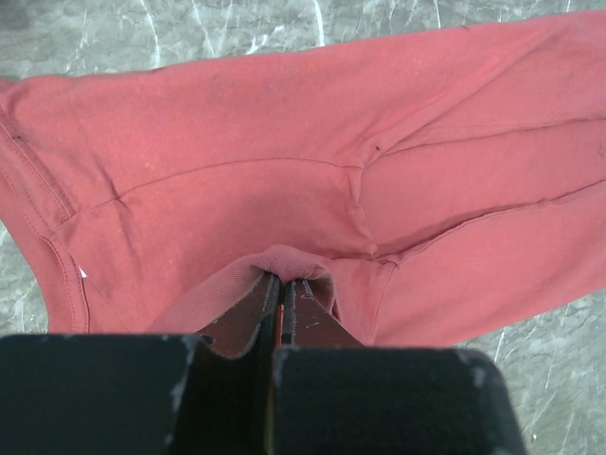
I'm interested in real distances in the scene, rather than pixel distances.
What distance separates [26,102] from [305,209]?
193 millimetres

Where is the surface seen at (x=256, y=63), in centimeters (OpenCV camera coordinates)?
(-3.3, -11.9, 26.5)

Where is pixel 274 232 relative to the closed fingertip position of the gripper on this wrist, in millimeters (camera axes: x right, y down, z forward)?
(-15, -16, 132)

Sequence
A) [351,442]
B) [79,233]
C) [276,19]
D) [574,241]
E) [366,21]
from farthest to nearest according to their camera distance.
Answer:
[574,241] > [366,21] > [276,19] > [79,233] > [351,442]

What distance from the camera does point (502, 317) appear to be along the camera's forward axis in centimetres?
35.7

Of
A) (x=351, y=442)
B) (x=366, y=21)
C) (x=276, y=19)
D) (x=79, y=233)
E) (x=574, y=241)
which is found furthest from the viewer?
(x=574, y=241)

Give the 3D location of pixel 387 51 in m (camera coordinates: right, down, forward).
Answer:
(0.069, -0.142, 0.294)

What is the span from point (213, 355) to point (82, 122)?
0.250m

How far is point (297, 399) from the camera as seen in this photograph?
0.100ft

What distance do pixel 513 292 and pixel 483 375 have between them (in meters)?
0.381

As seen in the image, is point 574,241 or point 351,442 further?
point 574,241

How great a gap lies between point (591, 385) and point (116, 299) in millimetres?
486

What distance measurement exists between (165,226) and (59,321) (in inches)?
3.74

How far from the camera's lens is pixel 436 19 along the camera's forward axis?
31.2 centimetres

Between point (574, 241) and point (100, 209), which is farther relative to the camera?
point (574, 241)

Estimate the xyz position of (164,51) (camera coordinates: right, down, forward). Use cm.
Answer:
(-9.5, -12.4, 25.5)

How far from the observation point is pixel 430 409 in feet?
0.099

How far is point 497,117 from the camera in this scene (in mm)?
330

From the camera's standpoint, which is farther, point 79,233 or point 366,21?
point 366,21

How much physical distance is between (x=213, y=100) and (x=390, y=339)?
242 millimetres

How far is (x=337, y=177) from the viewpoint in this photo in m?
0.289

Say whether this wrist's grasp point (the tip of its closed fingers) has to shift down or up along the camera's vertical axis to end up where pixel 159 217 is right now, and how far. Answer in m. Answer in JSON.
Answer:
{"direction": "up", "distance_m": 0.026}

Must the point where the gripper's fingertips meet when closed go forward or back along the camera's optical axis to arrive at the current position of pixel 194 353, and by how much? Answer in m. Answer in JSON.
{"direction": "back", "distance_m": 0.111}

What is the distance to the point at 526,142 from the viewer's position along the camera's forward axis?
1.135ft

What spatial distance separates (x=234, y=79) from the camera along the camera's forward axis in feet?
0.858

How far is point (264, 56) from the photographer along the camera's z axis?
0.875 feet

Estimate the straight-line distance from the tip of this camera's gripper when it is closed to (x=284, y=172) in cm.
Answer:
14.4
